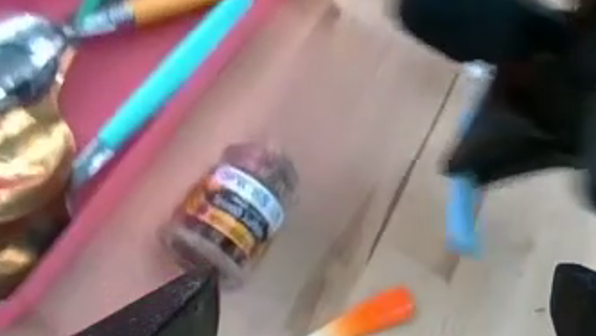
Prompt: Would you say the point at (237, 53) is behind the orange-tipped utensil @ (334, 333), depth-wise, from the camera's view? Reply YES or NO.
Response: YES.

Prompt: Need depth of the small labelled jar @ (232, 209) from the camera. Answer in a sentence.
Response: It's about 23.0 cm away.

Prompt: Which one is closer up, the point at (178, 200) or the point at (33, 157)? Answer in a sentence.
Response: It looks like the point at (33, 157) is nearer.

